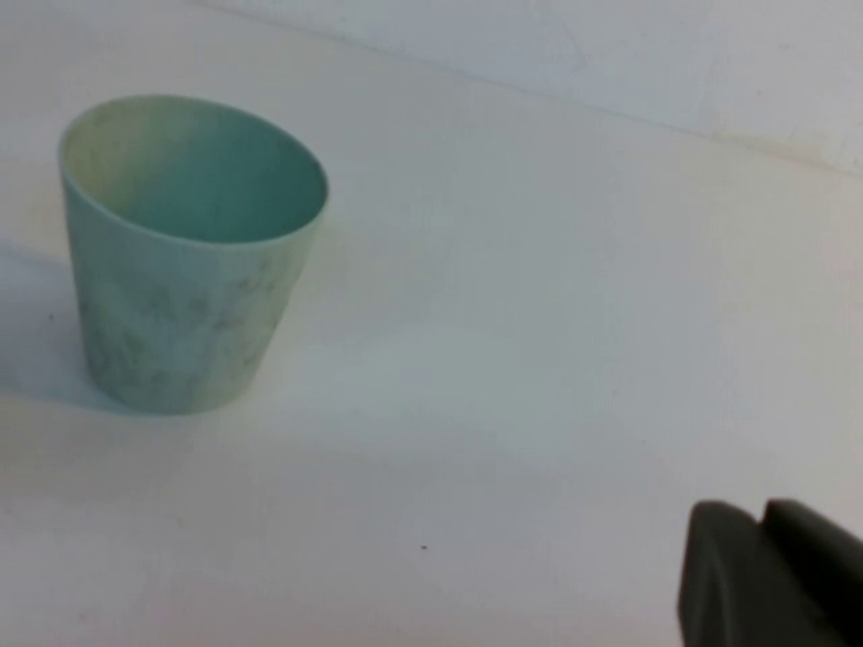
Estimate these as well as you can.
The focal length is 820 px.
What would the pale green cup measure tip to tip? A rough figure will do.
Around 11 centimetres long.
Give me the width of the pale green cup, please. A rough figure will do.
I'd put it at 7 centimetres.
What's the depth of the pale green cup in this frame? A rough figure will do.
Depth: 23 centimetres.
